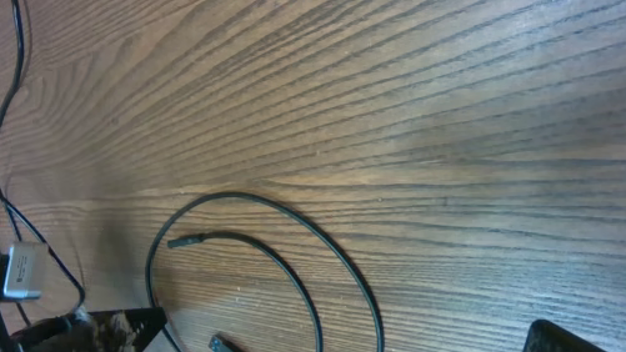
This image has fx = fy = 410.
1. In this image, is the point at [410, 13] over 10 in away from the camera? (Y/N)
N
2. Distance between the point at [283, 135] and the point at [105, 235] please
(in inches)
10.0 in
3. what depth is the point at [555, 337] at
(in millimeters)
80 mm
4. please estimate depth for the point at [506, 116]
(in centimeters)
18.4 cm
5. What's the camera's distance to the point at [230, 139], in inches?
11.1 in
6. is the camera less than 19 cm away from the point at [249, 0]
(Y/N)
N
